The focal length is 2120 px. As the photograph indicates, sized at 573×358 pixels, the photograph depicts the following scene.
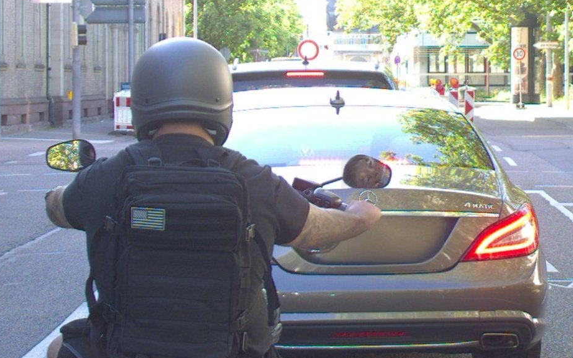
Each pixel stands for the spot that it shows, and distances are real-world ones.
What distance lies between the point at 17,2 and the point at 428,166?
3987cm

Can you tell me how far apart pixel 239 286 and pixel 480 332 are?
436 cm

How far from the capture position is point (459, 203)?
922 cm

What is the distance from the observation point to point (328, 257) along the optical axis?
17.5 ft

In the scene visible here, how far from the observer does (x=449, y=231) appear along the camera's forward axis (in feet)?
30.2

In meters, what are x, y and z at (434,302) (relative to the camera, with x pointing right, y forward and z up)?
(0.64, 9.06, -0.53)

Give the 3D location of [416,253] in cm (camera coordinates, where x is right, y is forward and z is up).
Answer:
(56, 918, -32)

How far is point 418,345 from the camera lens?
907cm

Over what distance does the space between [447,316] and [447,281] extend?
0.21 metres

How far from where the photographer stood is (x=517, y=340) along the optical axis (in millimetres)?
9165

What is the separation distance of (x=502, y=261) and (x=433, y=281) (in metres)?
0.32

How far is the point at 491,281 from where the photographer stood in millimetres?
9165

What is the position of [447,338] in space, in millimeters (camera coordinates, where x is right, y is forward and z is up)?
(690, 9095, -681)

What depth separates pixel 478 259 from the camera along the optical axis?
921 centimetres

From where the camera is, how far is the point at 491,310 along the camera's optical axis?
9126 millimetres

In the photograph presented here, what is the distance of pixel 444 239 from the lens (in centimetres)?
911
